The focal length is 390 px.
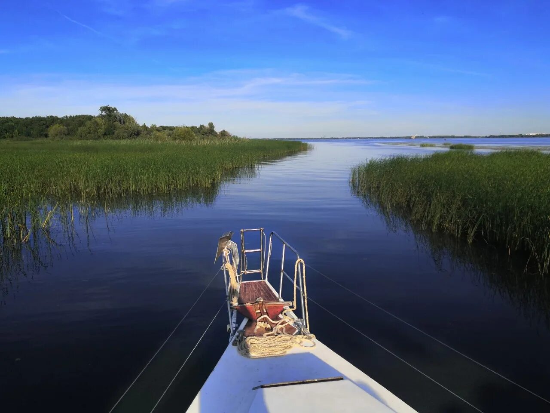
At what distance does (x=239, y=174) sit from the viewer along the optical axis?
1190 inches

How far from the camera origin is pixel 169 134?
66.1m

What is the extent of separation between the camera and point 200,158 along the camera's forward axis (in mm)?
26375

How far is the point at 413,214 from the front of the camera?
47.6 ft

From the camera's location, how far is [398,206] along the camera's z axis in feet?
55.7

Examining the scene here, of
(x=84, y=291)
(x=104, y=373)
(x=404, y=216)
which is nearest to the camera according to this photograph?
(x=104, y=373)

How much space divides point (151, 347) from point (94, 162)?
1734 centimetres

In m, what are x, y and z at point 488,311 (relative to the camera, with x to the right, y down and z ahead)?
(3.95, 1.94, 7.24)

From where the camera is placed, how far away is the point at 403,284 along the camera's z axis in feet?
27.8

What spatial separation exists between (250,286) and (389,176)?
14.5 m

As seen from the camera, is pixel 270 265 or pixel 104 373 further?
pixel 270 265

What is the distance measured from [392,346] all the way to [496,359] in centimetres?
144

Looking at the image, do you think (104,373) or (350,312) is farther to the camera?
(350,312)

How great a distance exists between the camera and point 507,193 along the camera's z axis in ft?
35.7

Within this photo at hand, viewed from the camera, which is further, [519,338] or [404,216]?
[404,216]

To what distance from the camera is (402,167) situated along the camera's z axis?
20062 millimetres

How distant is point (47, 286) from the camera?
8195 millimetres

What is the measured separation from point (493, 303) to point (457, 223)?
4894 mm

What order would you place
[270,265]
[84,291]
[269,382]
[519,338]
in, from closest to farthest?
[269,382] → [519,338] → [84,291] → [270,265]

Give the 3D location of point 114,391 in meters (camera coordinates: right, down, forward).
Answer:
(-2.02, 2.33, 4.93)

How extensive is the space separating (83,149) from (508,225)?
111 feet

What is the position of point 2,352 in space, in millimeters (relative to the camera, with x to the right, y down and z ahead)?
(-3955, 2119, 5684)

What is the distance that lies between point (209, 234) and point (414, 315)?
23.7ft
